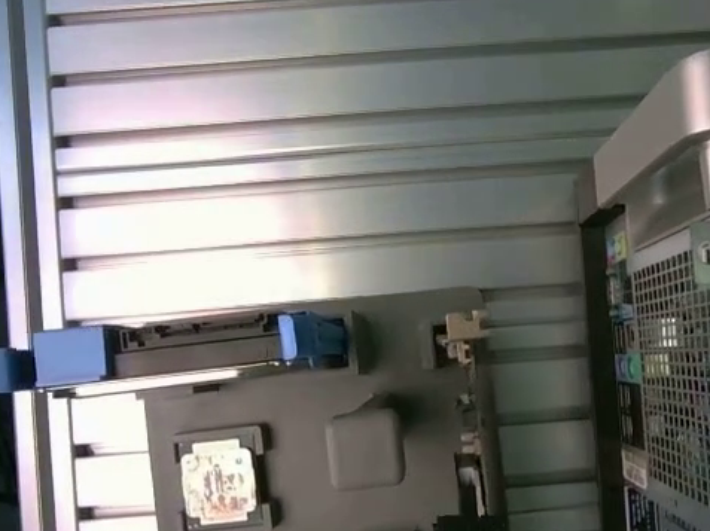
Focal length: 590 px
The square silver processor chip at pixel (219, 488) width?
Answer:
about 4.4 centimeters
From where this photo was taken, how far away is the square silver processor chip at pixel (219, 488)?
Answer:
about 34.7 centimeters
